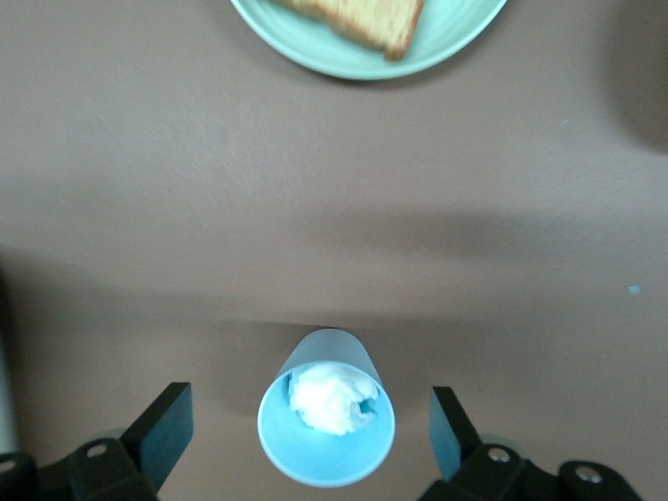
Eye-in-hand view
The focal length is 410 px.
Operator: Point x=458, y=181 nearer to the lens than point x=521, y=470?
Robot: no
Operator: How far into the scene is point x=27, y=30, counting from the camera? In mm, please.
Robot: 269 mm
Operator: Tell me how far into the scene point x=24, y=227 sits, measured from the camera. In mm, please.
Robot: 291 mm
Operator: Determine whether point x=217, y=286 is located at a distance greater than 600 mm from the camera.
Robot: no
Operator: What's the 3D distance point x=27, y=30 to point x=115, y=348? In mm, please.
Robot: 227 mm
Operator: Find the real distance, not the image one, between point x=24, y=227 and point x=217, y=286. In mm, please.
Robot: 146 mm
Operator: In this picture, how far from the camera is point x=115, y=348? In mm, please.
Robot: 305 mm
Operator: What is the depth value of point x=506, y=117? In mm, please.
Robot: 276 mm
